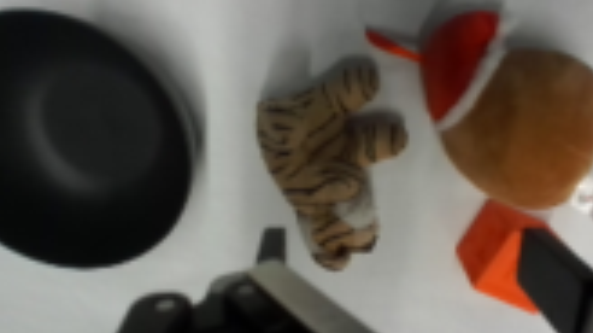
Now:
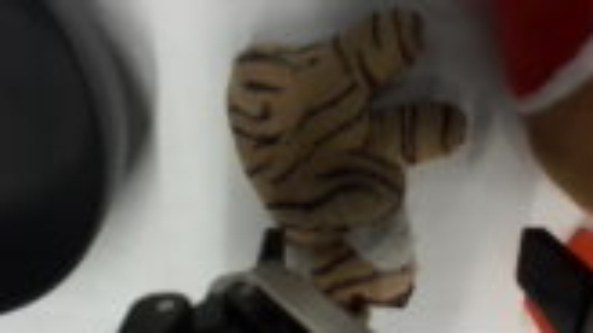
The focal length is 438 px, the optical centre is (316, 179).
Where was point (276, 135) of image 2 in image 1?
[290, 150]
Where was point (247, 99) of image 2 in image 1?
[274, 132]
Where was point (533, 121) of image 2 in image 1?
[443, 135]
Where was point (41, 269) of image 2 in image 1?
[143, 236]
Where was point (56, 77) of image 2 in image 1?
[141, 112]
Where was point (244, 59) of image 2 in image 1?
[270, 109]
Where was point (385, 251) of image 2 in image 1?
[356, 216]
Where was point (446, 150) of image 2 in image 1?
[394, 153]
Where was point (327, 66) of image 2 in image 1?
[318, 104]
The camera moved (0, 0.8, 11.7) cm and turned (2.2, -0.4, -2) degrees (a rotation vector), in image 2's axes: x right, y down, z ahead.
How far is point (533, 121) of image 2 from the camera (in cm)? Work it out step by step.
Match in image 1: (443, 135)
Lens distortion: small
Corrected for the turn = (443, 135) rotated by (-2.2, 0.4, 2) degrees = (447, 156)
Disparity in x = 447 − 533 = -86 px
Pixels from centre = 447 − 316 = 131 px
Depth = (focal length × move right − pixels from centre × move ahead) / disparity = (438 × 0 − 131 × 11.7) / (-86) = (0 − 1532.7) / (-86) = -1532.7 / (-86) = 17.8 cm
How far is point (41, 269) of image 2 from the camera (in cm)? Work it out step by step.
Match in image 1: (143, 236)
Lens distortion: small
Corrected for the turn = (143, 236) rotated by (-2.2, 0.4, 2) degrees = (143, 247)
Disparity in x = 143 − 41 = 102 px
Pixels from centre = 143 − 316 = -173 px
Depth = (focal length × move right − pixels from centre × move ahead) / disparity = (438 × 0 − (-173) × 11.7) / 102 = (0 − (-2024.1)) / 102 = 2024.1 / 102 = 19.8 cm
